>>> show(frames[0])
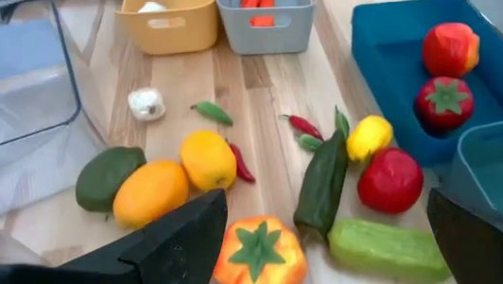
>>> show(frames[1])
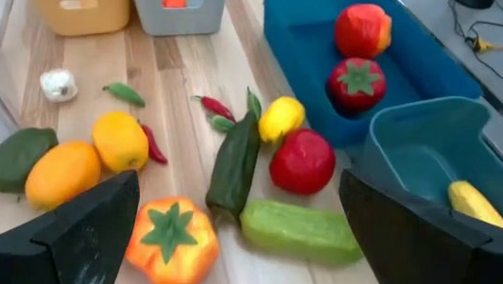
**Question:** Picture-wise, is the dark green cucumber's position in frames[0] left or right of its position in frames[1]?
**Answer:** Right

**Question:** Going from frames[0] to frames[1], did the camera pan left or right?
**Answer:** Right

